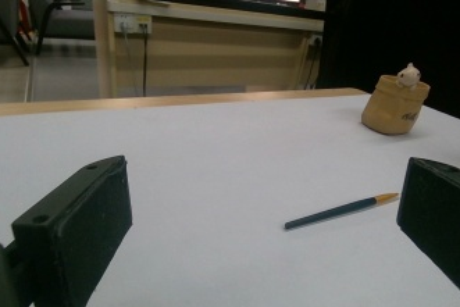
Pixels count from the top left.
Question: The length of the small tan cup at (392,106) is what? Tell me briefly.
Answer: Around 10.2 centimetres long.

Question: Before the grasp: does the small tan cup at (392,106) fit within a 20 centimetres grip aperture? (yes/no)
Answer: Yes

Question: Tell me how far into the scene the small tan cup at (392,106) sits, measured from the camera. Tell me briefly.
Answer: I'd say 45.0 centimetres.

